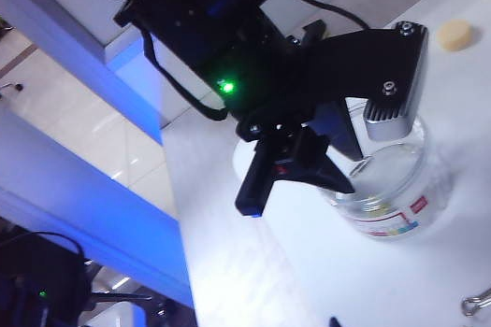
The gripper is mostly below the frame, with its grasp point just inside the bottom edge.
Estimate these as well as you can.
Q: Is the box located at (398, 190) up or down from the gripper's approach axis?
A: Shift down.
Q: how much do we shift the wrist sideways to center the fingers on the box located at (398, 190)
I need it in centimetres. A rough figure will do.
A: 8 centimetres right or so.
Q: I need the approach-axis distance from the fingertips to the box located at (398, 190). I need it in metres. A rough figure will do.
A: It's 0.19 metres.
